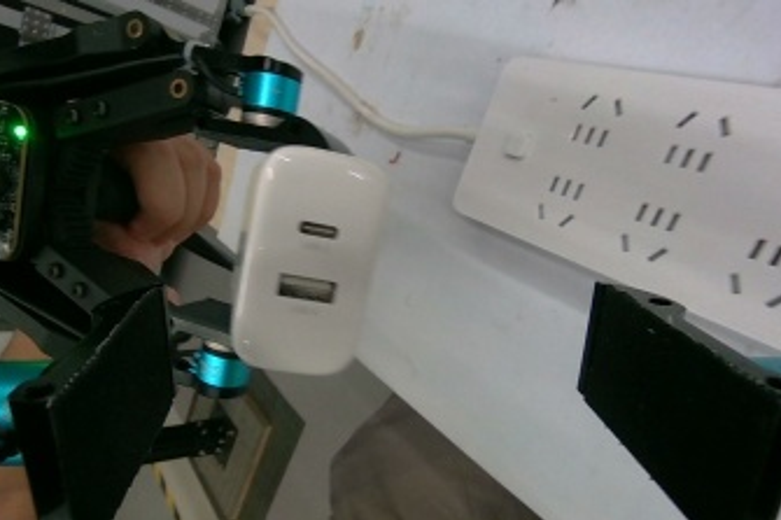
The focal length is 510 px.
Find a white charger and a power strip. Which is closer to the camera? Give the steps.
White charger: at (318, 192), depth ~ 10.2 cm
Power strip: at (644, 171), depth ~ 21.4 cm
Comparison: 10.2 < 21.4
Answer: white charger
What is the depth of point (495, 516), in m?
0.465
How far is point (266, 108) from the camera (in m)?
0.132
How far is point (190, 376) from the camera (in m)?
0.151
